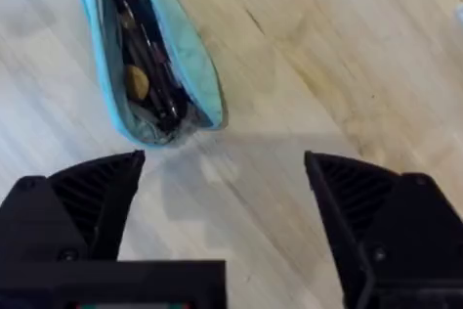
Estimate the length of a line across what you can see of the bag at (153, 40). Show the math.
Physical size: about 9.3 cm
Opposite edges: (95, 58), (195, 28)
Apparent size = sqrt((195 - 95)^2 + (58 - 28)^2) = 104 px
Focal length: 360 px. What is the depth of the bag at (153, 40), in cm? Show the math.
Distance = focal length * physical size / apparent size = 360 * 9.3 / 104 = 32.2 cm
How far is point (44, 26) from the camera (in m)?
0.389
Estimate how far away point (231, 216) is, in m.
0.392
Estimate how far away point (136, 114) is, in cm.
33.7
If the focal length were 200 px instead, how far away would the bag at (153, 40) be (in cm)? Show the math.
Distance = focal length * physical size / apparent size = 200 * 9.3 / 104 = 17.9 cm
